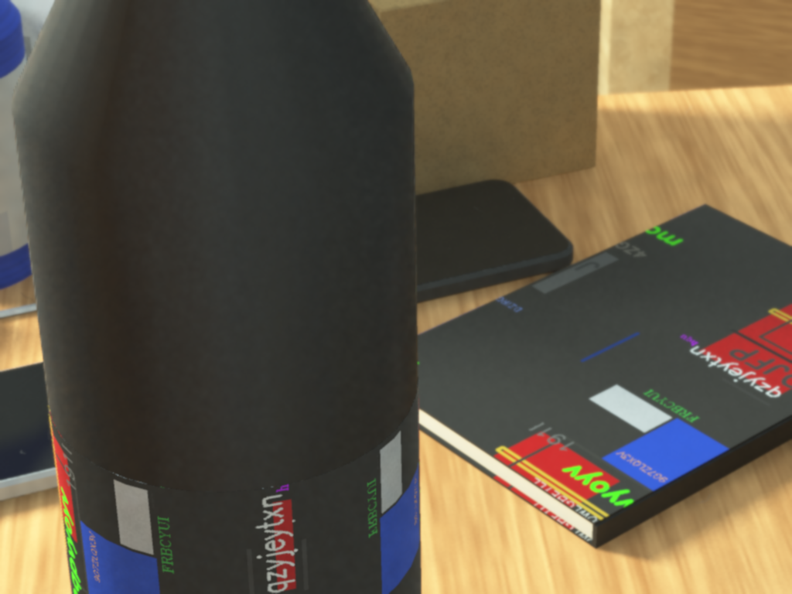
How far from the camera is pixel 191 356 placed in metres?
0.44

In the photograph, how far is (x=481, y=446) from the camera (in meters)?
0.72

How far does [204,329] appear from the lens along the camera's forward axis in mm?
439

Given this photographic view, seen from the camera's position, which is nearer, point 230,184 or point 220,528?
point 230,184

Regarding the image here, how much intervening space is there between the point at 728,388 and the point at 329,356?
32.9 cm

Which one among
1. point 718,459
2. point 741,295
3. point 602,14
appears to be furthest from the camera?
point 602,14

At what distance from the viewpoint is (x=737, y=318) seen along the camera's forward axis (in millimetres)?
792

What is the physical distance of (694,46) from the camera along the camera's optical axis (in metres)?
2.05

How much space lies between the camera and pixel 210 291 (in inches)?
17.08

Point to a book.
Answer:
(622, 374)

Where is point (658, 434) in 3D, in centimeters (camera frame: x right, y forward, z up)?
(9.2, 72.8, -4.8)

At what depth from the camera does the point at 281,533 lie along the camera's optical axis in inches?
18.46

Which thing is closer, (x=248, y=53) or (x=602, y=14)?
(x=248, y=53)

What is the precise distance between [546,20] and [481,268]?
0.12 metres

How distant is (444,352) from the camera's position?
77.6cm

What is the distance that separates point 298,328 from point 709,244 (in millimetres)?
425

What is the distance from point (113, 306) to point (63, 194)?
2.6 cm

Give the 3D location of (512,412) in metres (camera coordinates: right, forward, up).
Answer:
(0.041, 0.741, -0.041)
